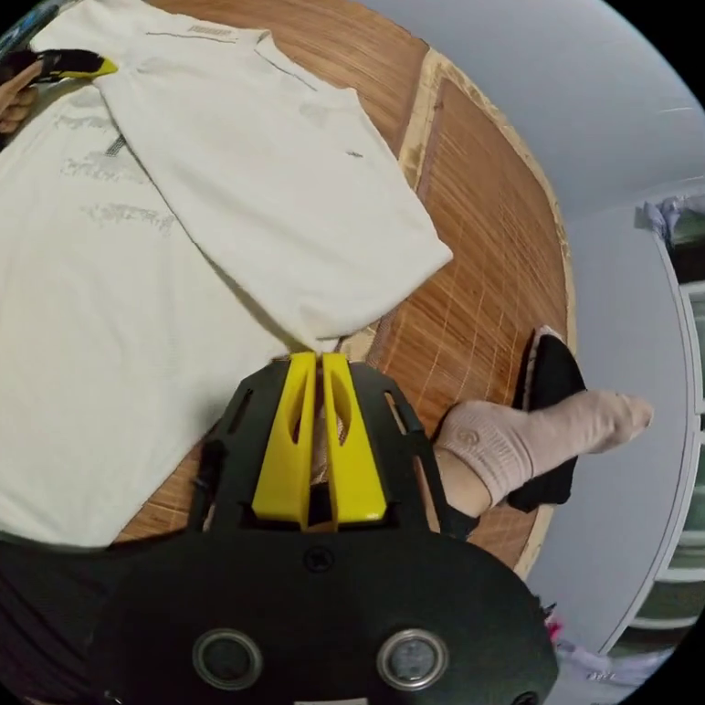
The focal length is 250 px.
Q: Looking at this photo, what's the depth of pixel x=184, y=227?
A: Around 18.1 cm
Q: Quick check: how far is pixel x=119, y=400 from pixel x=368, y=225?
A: Around 30.5 cm
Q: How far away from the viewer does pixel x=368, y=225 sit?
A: Around 27.6 cm
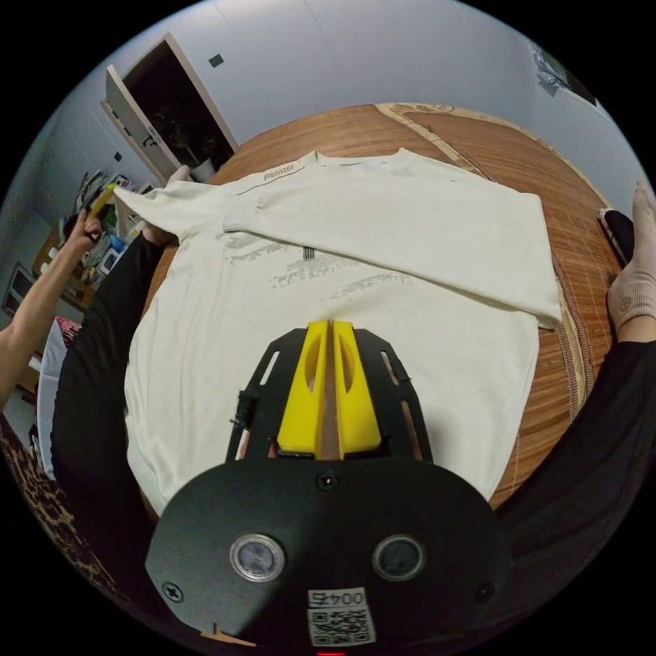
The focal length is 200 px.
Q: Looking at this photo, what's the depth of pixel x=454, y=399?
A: Around 14.5 cm
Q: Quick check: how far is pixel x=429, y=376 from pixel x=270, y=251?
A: Around 28.3 cm
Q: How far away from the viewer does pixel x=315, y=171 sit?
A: Around 37.2 cm
